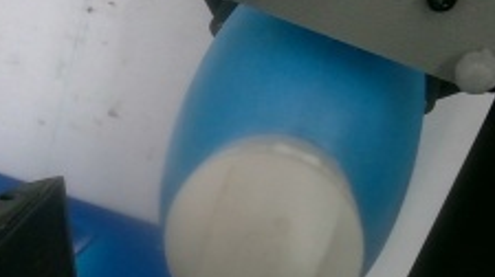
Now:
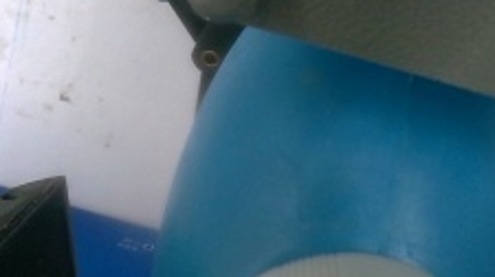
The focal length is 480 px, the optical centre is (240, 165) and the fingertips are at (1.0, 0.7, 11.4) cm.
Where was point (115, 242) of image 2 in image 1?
[154, 246]
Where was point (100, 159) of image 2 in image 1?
[142, 170]
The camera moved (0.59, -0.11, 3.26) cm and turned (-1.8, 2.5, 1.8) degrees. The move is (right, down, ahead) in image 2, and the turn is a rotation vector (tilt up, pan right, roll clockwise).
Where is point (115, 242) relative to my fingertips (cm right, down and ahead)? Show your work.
Match in image 1: (154, 246)
Lens distortion: small
With the camera's turn undone = (154, 246) rotated by (1.8, -2.5, -1.8) degrees = (135, 234)
Parallax in x = 135 - 115 = 20 px
Pixels from centre = 135 - 240 = -105 px
Depth = (focal length · move right - pixels from centre · move ahead) / parallax = (480 · 0.59 - (-105) · 3.26) / 20 = (283.2 - (-342.3)) / 20 = 625.5 / 20 = 31.3 cm
Right of the camera = (x - centre x) · depth / focal length = (115 - 240) · 31.3 / 480 = -8.2 cm
Down from the camera = (y - centre y) · depth / focal length = (242 - 165) · 31.3 / 480 = 5.0 cm
Offset = (right, down, depth) - fingertips = (-8.2, 5.0, 31.3) - (1.0, 0.7, 11.4) = (-9.2, 4.3, 19.9) cm
Would the fingertips close on that exact spot? no
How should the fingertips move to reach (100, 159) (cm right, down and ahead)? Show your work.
Match in image 1: (142, 170)
Lens distortion: small
With the camera's turn undone = (142, 170) rotated by (1.8, -2.5, -1.8) degrees = (120, 158)
Parallax in x = 120 - 100 = 20 px
Pixels from centre = 120 - 240 = -120 px
Depth = (focal length · move right - pixels from centre · move ahead) / parallax = (480 · 0.59 - (-120) · 3.26) / 20 = (283.2 - (-391.2)) / 20 = 674.4 / 20 = 33.7 cm
Right of the camera = (x - centre x) · depth / focal length = (100 - 240) · 33.7 / 480 = -9.8 cm
Down from the camera = (y - centre y) · depth / focal length = (159 - 165) · 33.7 / 480 = -0.4 cm
Offset = (right, down, depth) - fingertips = (-9.8, -0.4, 33.7) - (1.0, 0.7, 11.4) = (-10.8, -1.1, 22.3) cm
Would the fingertips close on that exact spot? no
